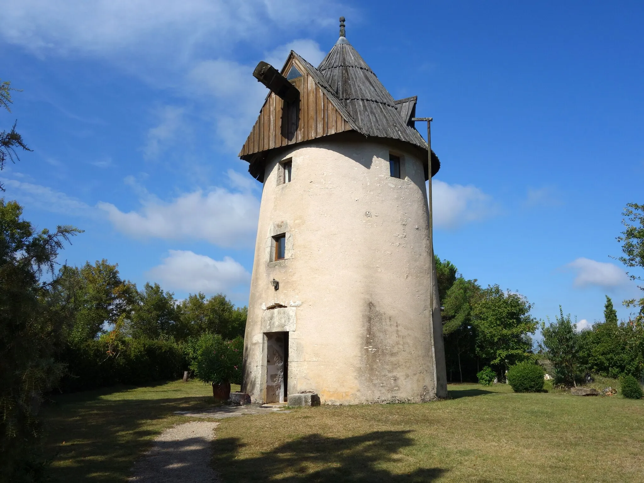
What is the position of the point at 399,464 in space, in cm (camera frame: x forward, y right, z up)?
(709, 116, -331)

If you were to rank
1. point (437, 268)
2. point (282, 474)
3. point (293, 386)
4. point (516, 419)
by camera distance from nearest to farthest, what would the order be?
1. point (282, 474)
2. point (516, 419)
3. point (293, 386)
4. point (437, 268)

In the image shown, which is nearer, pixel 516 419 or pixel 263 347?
pixel 516 419

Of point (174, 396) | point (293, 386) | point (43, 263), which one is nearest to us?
point (43, 263)

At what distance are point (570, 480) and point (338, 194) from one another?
955 centimetres

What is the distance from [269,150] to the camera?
16.0 metres

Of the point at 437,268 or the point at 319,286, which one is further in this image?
the point at 437,268

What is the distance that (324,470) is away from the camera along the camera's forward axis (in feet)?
22.2

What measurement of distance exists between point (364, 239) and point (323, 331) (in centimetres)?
291

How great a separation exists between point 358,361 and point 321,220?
13.7 feet

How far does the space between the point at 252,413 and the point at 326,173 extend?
7.09 metres

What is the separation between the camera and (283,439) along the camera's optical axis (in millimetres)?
8703

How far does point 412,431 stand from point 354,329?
409cm

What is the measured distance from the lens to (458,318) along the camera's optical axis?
102 ft

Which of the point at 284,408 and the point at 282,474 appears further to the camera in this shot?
the point at 284,408

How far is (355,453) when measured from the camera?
769 cm

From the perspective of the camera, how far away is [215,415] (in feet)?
38.7

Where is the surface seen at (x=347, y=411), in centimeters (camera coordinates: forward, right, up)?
(1159, 61, -413)

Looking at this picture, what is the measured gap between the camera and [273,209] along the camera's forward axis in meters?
15.4

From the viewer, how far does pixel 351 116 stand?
48.6ft

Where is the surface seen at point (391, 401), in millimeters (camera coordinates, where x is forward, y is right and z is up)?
(13055, 1904, -4362)

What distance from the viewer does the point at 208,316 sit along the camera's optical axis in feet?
142

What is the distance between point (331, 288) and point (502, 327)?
20.0 meters
